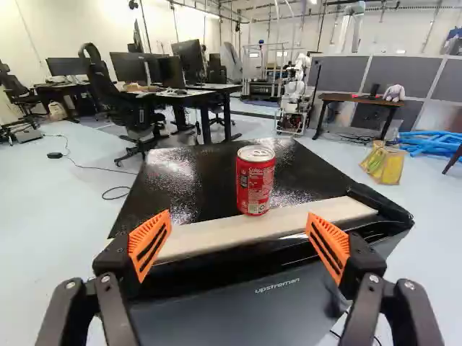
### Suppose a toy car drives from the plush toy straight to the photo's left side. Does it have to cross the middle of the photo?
yes

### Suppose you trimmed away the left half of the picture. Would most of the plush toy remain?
yes

